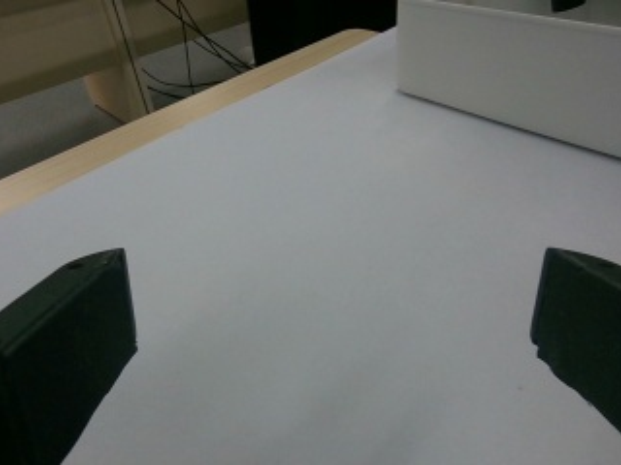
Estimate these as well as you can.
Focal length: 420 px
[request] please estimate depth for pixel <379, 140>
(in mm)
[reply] Maybe 381 mm.
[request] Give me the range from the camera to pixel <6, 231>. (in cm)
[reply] I'd say 30.5 cm.
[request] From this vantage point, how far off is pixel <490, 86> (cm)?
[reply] It's about 36.8 cm away.
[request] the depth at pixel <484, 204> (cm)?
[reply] 30.9 cm or so.
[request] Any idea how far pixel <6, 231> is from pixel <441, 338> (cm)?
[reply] Close to 31.3 cm.
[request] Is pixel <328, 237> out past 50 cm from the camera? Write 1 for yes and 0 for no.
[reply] 0
